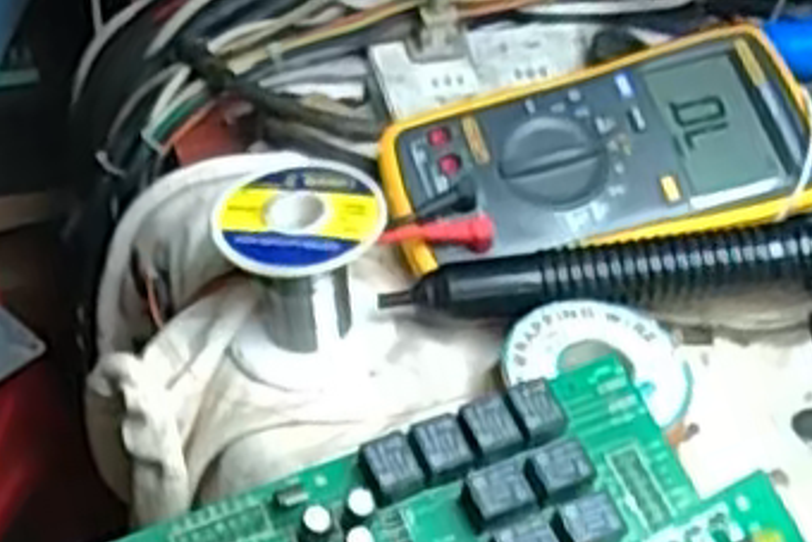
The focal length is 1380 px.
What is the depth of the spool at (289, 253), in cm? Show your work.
Edge pixels: (302, 157), (303, 354)
True size ≈ 7.7 cm
Size in the image = sqrt((303 - 302)^2 + (354 - 157)^2) = 197 px
Distance = focal length * true size / size in the image = 1380 * 7.7 / 197 = 53.9 cm
